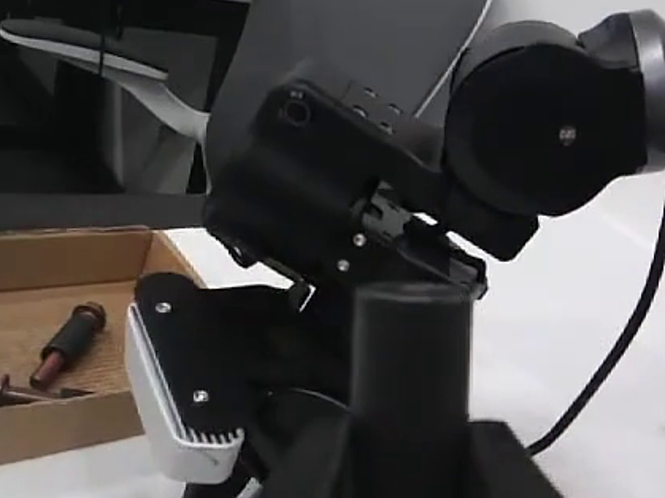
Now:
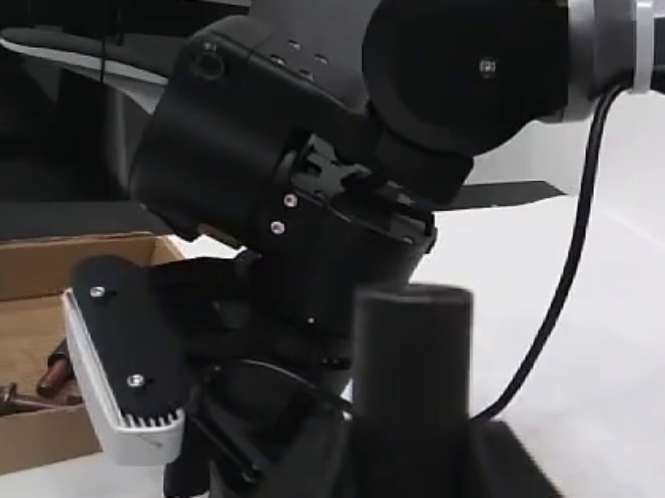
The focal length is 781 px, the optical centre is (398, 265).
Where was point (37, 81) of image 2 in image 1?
[34, 73]
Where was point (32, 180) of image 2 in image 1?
[27, 172]
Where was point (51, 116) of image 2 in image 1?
[48, 108]
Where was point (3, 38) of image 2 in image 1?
[3, 29]
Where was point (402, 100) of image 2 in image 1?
moved
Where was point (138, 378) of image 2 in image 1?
moved
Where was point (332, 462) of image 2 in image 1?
on the gripper
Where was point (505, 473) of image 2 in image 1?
on the gripper
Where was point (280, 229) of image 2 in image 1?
moved
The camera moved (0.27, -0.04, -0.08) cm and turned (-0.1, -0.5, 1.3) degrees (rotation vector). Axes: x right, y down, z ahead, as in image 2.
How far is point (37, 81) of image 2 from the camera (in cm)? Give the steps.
Match in image 1: (34, 73)
Lens distortion: small
Corrected for the turn = (34, 73) rotated by (0.1, 0.5, -1.3) degrees = (38, 81)
Parallax in x = 38 − 37 = 1 px, too small to triangulate
Depth by eye ≈ 250.6 cm
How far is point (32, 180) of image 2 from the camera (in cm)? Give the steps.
Match in image 1: (27, 172)
Lens distortion: small
Corrected for the turn = (27, 172) rotated by (0.1, 0.5, -1.3) degrees = (33, 179)
Parallax in x = 33 − 32 = 1 px, too small to triangulate
Depth by eye ≈ 205.8 cm
